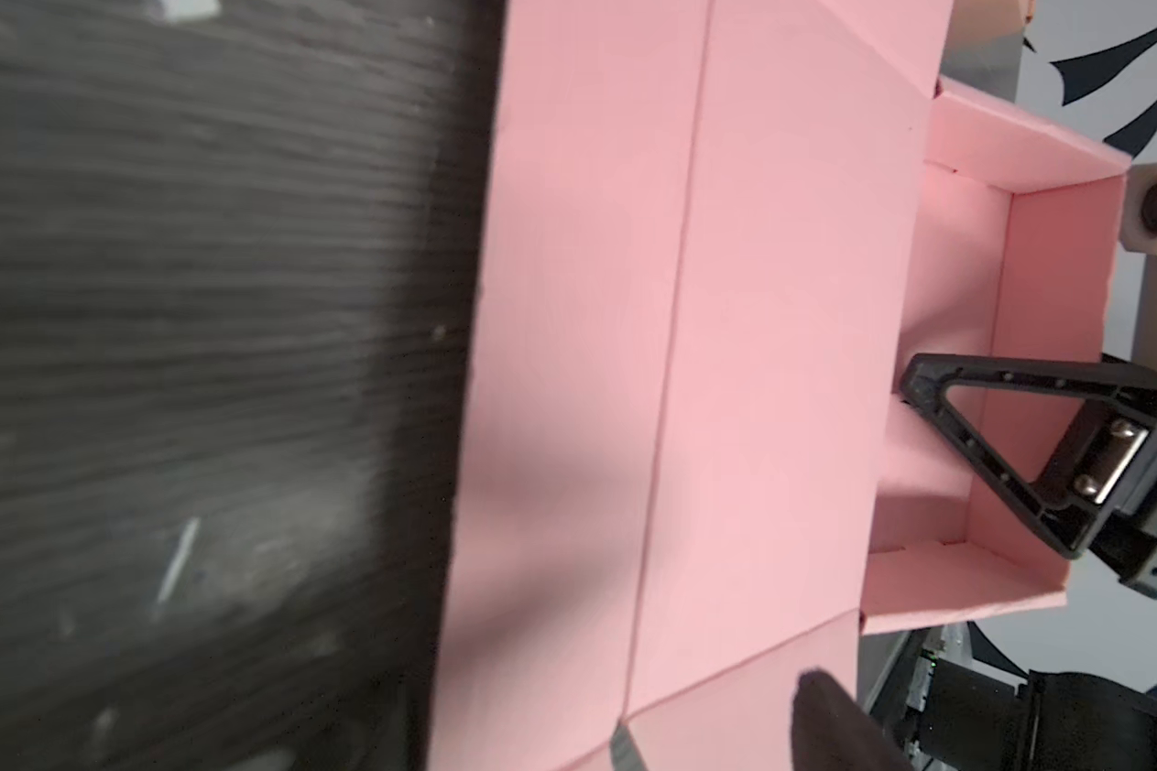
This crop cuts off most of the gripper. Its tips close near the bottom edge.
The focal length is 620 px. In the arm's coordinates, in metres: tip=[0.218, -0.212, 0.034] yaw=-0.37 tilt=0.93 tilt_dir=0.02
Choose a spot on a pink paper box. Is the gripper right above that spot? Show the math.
Pink paper box: pixel (717, 192)
Where the gripper would land: (538, 685)
Gap right in the image ≈ 0.040 m
Gap up in the image ≈ 0.076 m
Image right, in the arm's axes = (cos(yaw), sin(yaw)) = (cos(-0.37), sin(-0.37)) = (0.932, -0.362)
Image up, in the arm's axes = (-sin(yaw), cos(yaw)) = (0.362, 0.932)
Move = gap right × image right + gap up × image up = 0.040 × (0.932, -0.362) + 0.076 × (0.362, 0.932) = (0.065, 0.056) m
New position = tip + move = (0.218, -0.212) + (0.065, 0.056) = (0.283, -0.156) m
Length of the move = √(0.065² + 0.056²) = 0.086 m
Lined up (within 0.02 m)? 0.086 ≥ 0.02, so no
